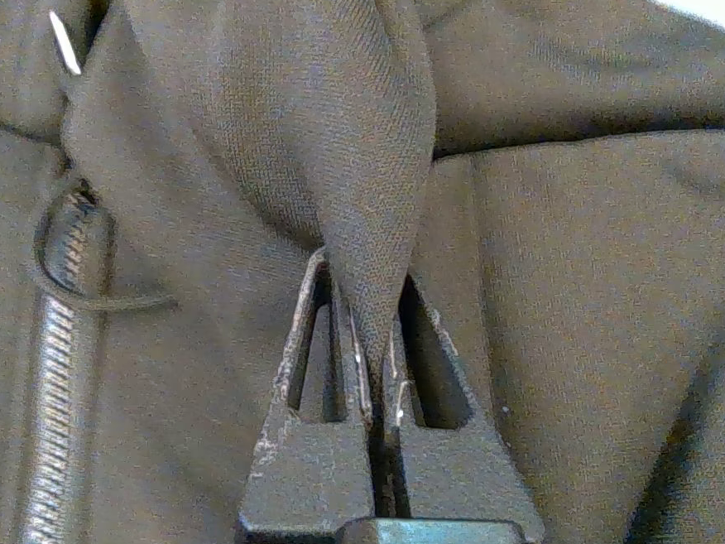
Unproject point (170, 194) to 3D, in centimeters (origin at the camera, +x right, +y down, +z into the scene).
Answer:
(-5.5, -2.2, 14.6)

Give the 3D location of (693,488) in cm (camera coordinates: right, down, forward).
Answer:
(8.6, 5.7, 14.5)

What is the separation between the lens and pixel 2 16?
16.8 centimetres

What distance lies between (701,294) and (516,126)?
0.072m

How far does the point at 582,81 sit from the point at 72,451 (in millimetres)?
189

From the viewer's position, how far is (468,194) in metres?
0.170

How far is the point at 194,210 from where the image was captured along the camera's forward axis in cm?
14.5

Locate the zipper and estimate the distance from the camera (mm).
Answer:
[61,377], 149 mm

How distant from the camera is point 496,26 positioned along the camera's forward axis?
174 mm

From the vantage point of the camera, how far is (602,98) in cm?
17.0

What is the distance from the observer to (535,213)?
165 mm

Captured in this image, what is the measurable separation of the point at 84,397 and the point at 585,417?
0.467 feet

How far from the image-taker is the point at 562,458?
0.147 meters

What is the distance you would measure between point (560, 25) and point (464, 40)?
1.19 inches

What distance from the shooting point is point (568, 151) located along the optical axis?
0.567 feet
